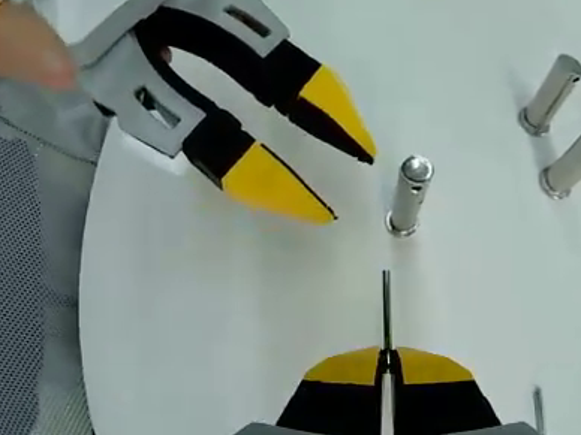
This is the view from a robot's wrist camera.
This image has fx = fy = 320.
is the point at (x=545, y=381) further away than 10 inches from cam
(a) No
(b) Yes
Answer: a
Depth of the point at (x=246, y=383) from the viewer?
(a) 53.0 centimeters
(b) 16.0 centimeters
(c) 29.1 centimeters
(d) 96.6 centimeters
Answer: b
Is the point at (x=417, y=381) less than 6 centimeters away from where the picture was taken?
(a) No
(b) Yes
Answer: a
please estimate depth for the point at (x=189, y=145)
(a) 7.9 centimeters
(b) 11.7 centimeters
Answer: b
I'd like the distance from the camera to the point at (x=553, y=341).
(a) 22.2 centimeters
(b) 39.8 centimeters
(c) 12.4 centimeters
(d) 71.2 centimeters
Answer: c
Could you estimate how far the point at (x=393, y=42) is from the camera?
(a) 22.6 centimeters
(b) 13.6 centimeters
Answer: a
